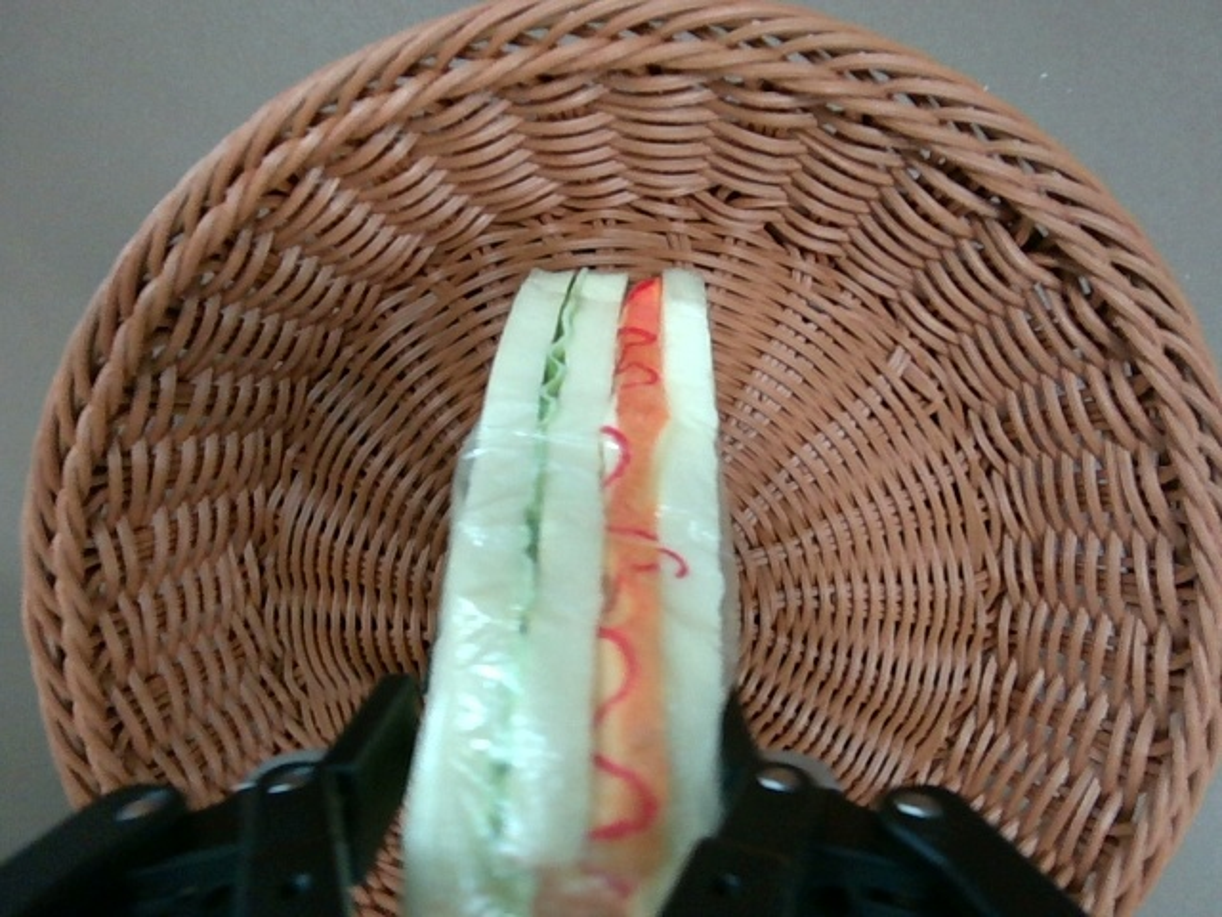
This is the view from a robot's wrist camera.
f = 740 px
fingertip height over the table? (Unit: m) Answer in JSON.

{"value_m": 0.07}

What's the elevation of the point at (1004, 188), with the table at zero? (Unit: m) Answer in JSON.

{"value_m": 0.05}

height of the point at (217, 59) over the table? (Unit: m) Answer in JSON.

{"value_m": 0.00}

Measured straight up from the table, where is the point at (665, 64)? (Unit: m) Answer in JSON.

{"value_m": 0.05}

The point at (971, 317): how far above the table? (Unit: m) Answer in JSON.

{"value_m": 0.03}

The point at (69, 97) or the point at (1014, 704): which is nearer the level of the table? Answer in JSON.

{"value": "point at (69, 97)"}

